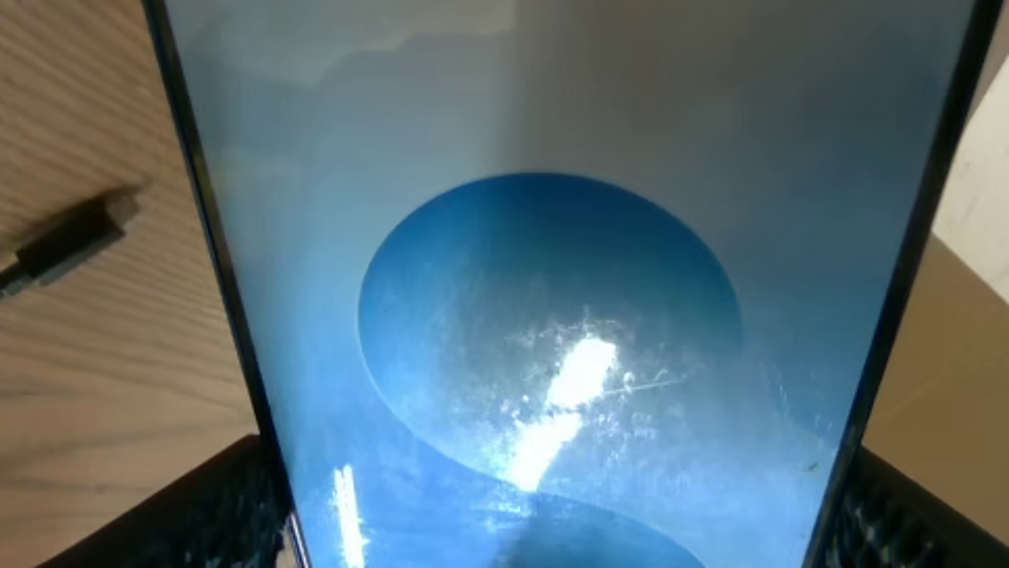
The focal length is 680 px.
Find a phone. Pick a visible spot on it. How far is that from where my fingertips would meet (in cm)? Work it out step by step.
Where the fingertips would meet: pixel (551, 477), depth ~ 9.5 cm
Phone: pixel (568, 90), depth ~ 6.9 cm
Forward = object depth - fingertip depth = 6.9 - 9.5 = -2.6 cm
Right of the fingertips ~ 0.2 cm
Down from the fingertips ~ -4.9 cm
Straight-line distance = sqrt(forward**2 + right**2 + down**2) = sqrt((-2.6)**2 + 0.2**2 + (-4.9)**2) = 5.6 cm
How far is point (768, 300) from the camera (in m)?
0.08
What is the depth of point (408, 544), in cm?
10.1
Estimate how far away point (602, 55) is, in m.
0.07
